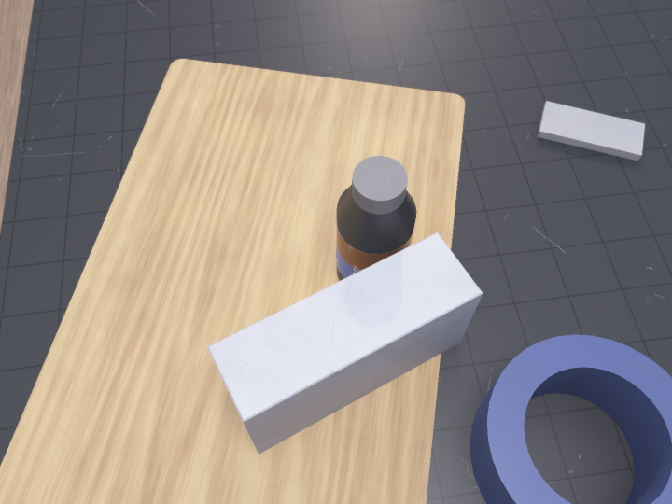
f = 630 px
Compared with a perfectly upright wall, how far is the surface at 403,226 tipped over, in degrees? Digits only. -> 27
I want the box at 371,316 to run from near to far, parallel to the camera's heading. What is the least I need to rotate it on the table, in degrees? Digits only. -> 61
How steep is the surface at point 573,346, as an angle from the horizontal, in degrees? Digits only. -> 0
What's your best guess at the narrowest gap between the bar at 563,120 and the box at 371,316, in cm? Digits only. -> 16.5
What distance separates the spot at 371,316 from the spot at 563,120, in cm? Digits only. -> 26.0
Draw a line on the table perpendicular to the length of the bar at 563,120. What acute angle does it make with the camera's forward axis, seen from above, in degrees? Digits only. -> 18
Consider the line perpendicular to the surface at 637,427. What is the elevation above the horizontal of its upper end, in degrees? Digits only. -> 0
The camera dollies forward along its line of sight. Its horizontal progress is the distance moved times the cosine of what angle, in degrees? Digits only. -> 60
